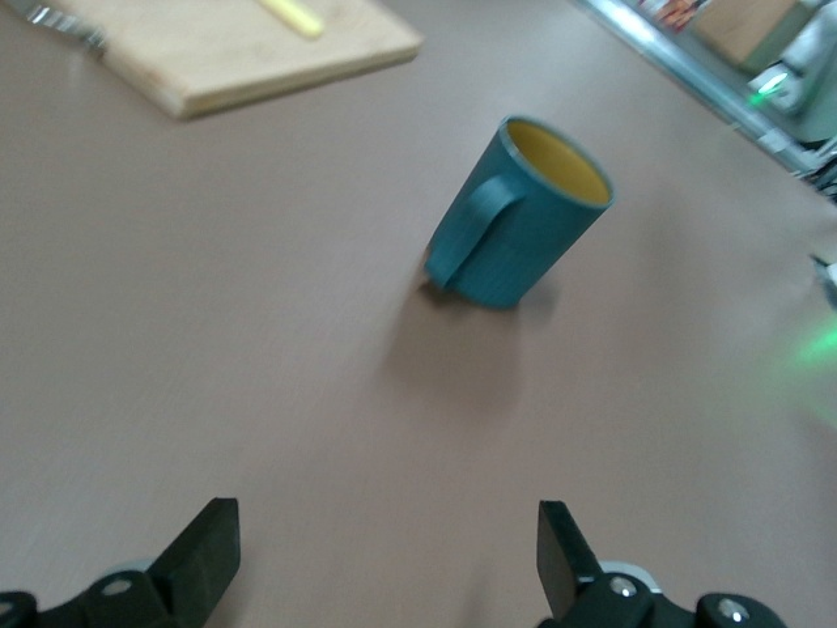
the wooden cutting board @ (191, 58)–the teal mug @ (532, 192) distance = 23.9 centimetres
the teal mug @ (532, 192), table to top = 9.4 centimetres
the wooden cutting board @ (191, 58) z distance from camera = 32.6 centimetres
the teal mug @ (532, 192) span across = 7.3 centimetres
